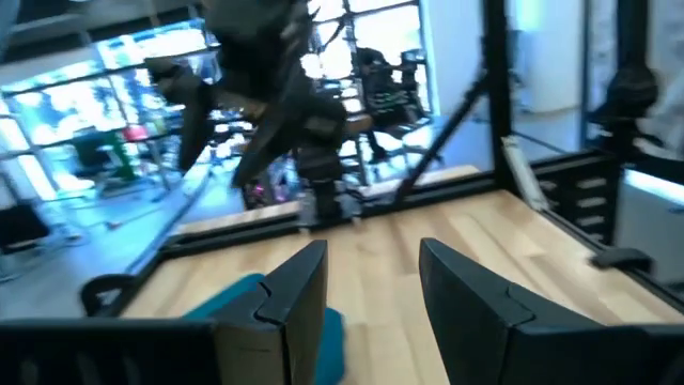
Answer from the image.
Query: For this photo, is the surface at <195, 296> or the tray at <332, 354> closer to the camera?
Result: tray at <332, 354>
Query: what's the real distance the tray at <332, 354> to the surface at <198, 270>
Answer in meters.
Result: 0.42
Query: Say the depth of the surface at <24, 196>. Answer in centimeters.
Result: 356
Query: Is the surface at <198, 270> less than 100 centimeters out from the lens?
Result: yes
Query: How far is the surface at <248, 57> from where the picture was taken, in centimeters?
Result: 28
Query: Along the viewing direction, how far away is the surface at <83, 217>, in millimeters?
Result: 4047
